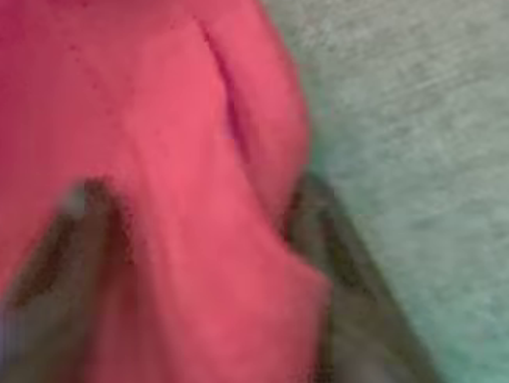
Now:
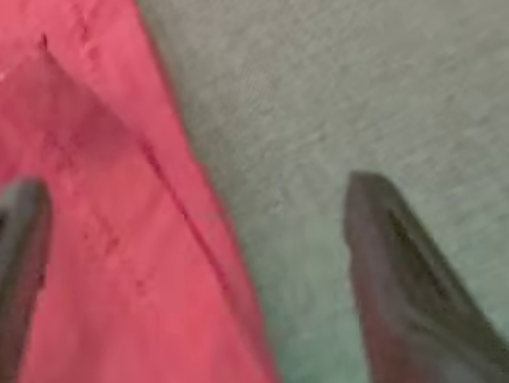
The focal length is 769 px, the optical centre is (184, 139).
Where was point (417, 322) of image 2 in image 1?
on the gripper
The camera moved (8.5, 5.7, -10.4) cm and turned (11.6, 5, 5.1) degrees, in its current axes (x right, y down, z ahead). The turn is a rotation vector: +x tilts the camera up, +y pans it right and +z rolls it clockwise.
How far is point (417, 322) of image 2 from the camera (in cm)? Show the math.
Match in image 1: it moves with the camera, so can't triangulate
Depth ~ 8.4 cm
